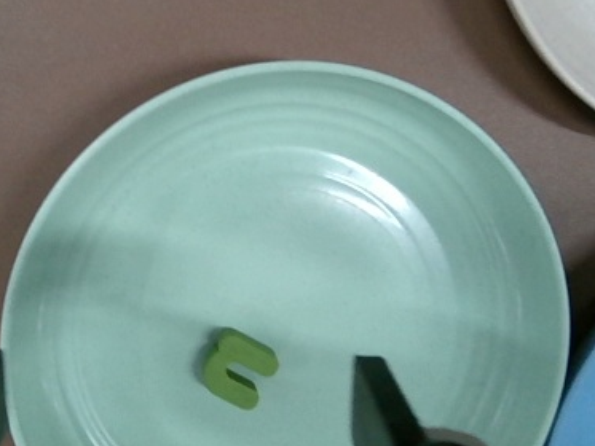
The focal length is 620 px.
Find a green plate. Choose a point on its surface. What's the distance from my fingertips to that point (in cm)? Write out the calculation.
Where the fingertips would meet: pixel (179, 386), depth ≈ 16.4 cm
Green plate: pixel (315, 209), depth ≈ 22.9 cm
Forward = object depth − fingertip depth = 22.9 − 16.4 = 6.5 cm
Right of the fingertips ≈ 4.6 cm
Down from the fingertips ≈ -4.2 cm
Distance = √(forward² + right² + down²) = √(6.5² + 4.6² + (-4.2)²) = 9.0 cm
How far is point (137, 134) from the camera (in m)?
0.202
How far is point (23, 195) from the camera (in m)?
0.225
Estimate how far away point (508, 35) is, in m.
0.235
